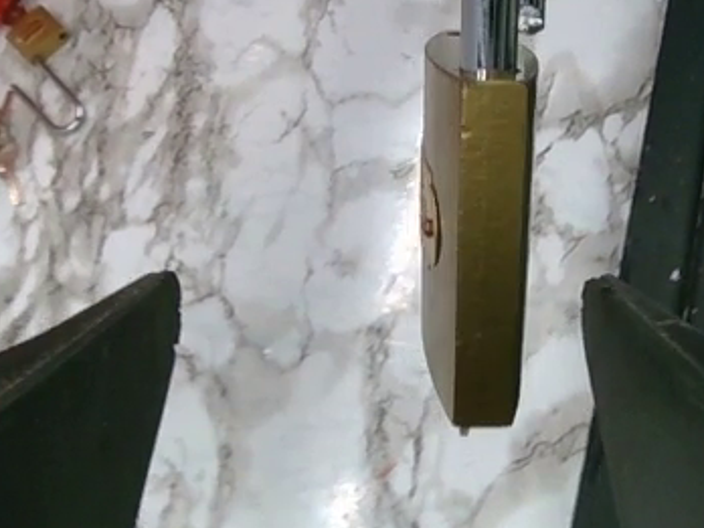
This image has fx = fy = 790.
(1) Can you tell how far the surface at column 94, row 203 is from the camera? Report lengths in inches. Leave out the unit.
Solution: 18.0
(2) Can you tell how far the surface at column 140, row 3 is from the camera? Report lengths in inches. Leave out the unit.
Solution: 19.2
(3) Can you tell how far the surface at column 684, row 433 is from the camera? Report lengths in inches. Leave out the unit.
Solution: 3.6
(4) Can you tell how far the surface at column 579, row 514 is from the camera? Report lengths in inches. Leave out the unit.
Solution: 14.8
(5) Can you tell how far the surface at column 444, row 98 is from the camera? Report lengths in inches. Leave out the unit.
Solution: 4.2
(6) Can you tell how far the surface at column 492, row 33 is from the camera? Report lengths in inches. Leave out the unit.
Solution: 3.9
(7) Give me the depth of the surface at column 569, row 294. Report lengths in inches. Leave out the unit.
Solution: 15.8
